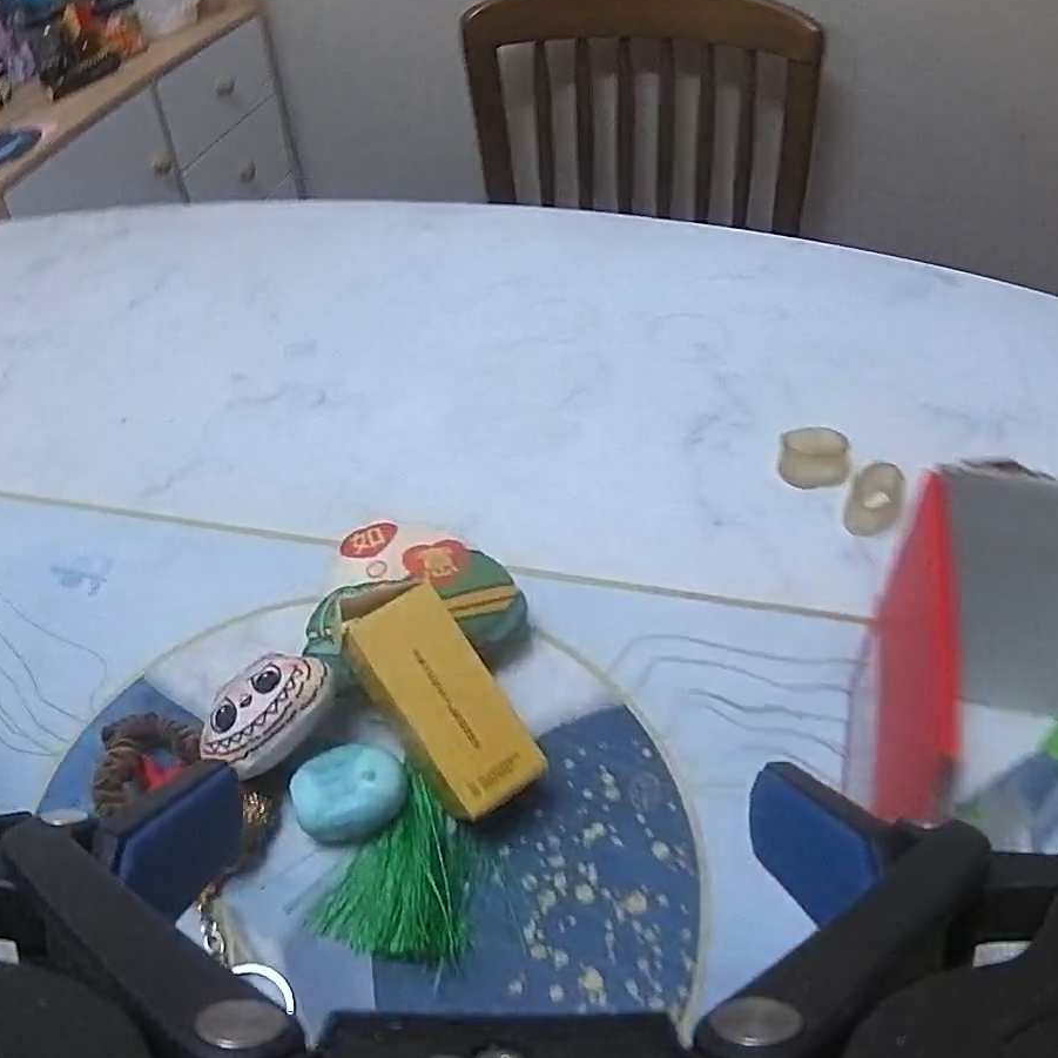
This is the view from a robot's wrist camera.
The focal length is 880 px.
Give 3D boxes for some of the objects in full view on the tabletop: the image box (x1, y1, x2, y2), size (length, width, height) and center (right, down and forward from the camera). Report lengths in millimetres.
- tape roll: [776, 426, 850, 490], [31, 20, 16], [127, -31, 379] mm

